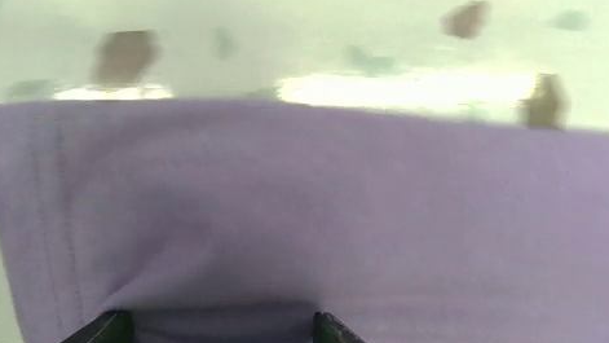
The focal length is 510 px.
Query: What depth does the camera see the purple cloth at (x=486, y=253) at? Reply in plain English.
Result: That's 14.9 cm.
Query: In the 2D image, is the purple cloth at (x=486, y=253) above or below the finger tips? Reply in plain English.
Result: The purple cloth at (x=486, y=253) appears above the finger tips in the 2D image.
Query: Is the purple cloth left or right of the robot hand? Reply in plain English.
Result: Confirmed: right.
